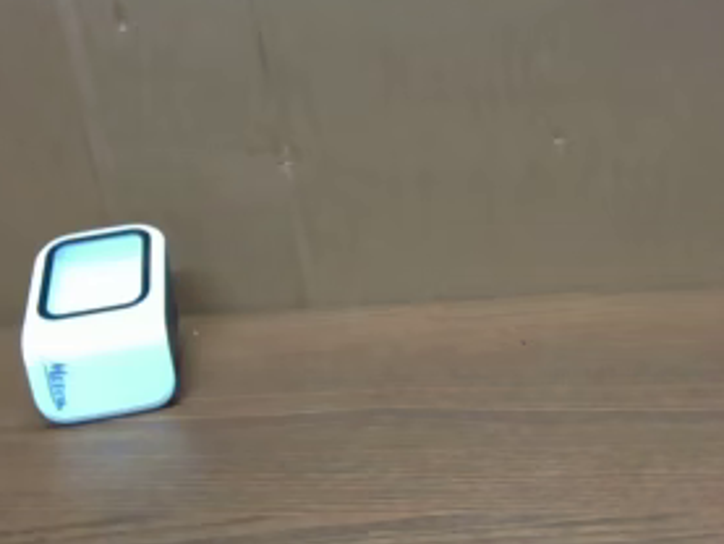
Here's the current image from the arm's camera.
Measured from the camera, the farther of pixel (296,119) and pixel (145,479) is pixel (296,119).
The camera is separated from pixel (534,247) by 0.612 m.
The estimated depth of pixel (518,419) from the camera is 0.471 m.
